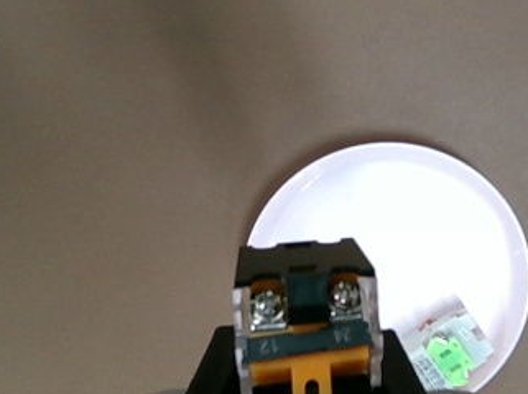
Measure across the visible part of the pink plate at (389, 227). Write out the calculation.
Actual size: about 17.4 cm
Edges: (309, 164), (520, 334)
Size in pixels = sqrt((520 - 309)^2 + (334 - 164)^2) = 271 px
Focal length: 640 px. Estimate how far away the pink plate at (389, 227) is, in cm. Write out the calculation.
Depth = focal length * actual size / size in pixels = 640 * 17.4 / 271 = 41.1 cm
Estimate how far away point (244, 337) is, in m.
0.124
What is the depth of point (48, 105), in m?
0.404
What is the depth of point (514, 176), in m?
0.413
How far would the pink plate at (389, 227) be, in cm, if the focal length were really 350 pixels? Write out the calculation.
Depth = focal length * actual size / size in pixels = 350 * 17.4 / 271 = 22.5 cm
